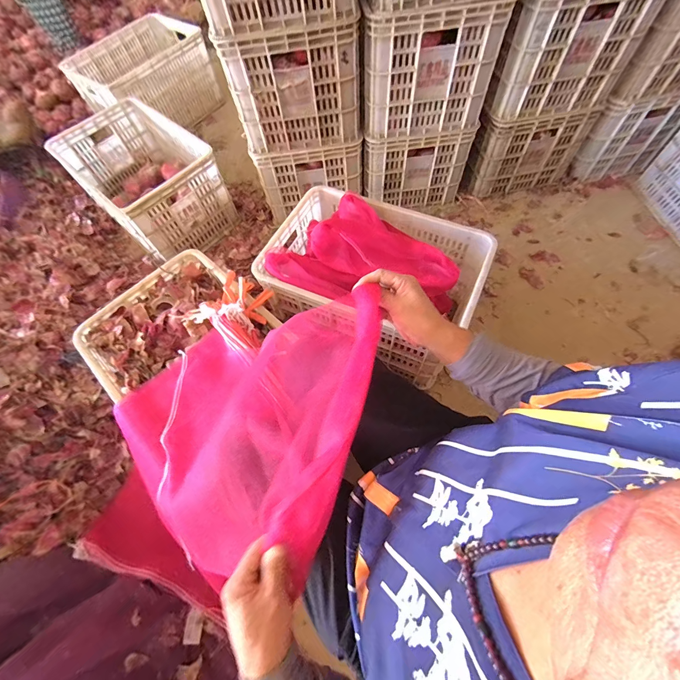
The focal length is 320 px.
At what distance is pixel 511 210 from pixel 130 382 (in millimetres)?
1335

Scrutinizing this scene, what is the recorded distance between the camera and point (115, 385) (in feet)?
2.313

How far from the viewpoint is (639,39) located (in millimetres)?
878

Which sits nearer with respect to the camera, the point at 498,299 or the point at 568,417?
the point at 568,417

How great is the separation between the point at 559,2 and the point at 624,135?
545 millimetres

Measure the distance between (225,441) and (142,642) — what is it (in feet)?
1.847

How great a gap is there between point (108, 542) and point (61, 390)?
39.2 cm

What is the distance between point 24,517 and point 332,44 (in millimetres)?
1273

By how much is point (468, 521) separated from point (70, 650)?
822 millimetres

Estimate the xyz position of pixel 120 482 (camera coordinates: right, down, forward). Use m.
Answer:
(-0.529, 0.344, 0.781)

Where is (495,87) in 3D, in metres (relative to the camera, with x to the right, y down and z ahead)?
(0.456, -0.739, 0.948)

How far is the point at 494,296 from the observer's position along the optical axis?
1.054 m

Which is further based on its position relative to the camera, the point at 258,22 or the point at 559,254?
the point at 559,254

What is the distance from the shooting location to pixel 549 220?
1.167 metres

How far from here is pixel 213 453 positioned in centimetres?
47.5

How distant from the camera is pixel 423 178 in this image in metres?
1.133

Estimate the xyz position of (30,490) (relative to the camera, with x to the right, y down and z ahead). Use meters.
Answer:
(-0.663, 0.323, 0.694)

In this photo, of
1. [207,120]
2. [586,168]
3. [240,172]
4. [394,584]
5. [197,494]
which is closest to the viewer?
[394,584]

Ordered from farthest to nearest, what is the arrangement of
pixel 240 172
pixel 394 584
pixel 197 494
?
pixel 240 172
pixel 197 494
pixel 394 584

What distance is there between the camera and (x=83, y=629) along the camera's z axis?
2.067 feet

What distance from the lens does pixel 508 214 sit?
3.920ft

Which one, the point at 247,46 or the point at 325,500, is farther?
the point at 247,46

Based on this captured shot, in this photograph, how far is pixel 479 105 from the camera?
3.129 ft
